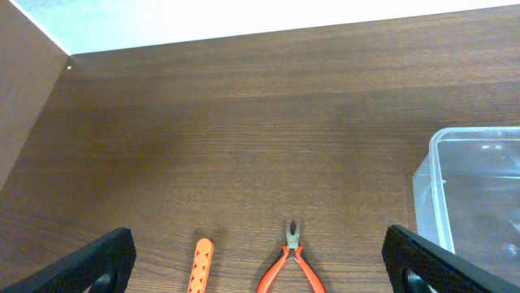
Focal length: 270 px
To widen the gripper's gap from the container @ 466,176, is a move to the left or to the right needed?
left
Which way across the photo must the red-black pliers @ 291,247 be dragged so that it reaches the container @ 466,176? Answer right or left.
right
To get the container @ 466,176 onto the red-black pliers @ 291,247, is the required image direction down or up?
down
